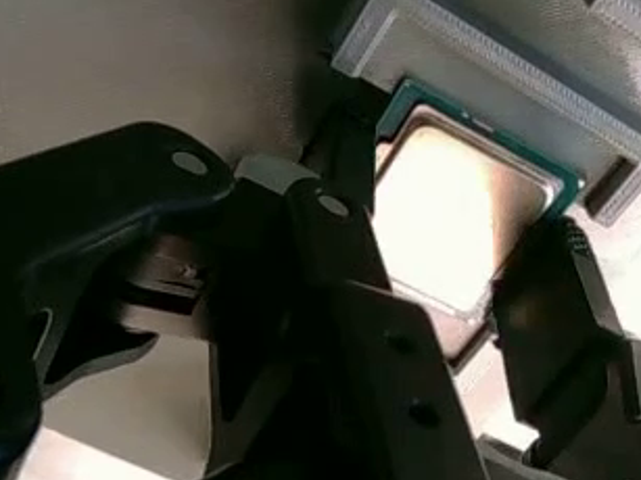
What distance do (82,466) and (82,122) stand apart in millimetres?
100

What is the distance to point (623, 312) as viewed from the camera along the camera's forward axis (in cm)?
17.7

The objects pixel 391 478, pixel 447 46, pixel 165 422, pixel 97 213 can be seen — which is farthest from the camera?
pixel 165 422

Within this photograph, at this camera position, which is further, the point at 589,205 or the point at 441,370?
the point at 589,205

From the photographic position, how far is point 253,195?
0.12 m

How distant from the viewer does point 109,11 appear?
14.7 centimetres

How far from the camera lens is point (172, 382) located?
19.0cm

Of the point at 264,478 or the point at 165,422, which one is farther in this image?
the point at 165,422

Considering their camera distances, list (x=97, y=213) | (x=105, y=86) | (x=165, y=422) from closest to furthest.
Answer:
(x=97, y=213) < (x=105, y=86) < (x=165, y=422)

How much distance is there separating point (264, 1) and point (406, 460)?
0.10 m

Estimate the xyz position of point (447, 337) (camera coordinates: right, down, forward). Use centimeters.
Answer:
(2.6, 1.9, 16.3)

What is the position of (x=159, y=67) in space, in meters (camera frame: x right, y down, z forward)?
(-0.028, -0.031, 0.151)

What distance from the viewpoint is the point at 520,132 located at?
0.466 feet

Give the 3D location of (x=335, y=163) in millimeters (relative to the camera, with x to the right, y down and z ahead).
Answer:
(3, -12, 131)

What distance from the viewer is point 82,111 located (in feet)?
0.52

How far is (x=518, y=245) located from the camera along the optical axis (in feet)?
0.50

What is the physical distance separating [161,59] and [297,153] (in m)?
0.03

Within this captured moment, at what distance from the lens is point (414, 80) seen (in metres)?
0.14

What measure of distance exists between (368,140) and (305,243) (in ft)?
0.13

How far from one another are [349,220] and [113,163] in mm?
32

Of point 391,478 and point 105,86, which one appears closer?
point 391,478

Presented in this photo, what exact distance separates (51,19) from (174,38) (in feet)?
0.07

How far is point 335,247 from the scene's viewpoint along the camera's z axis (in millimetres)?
105
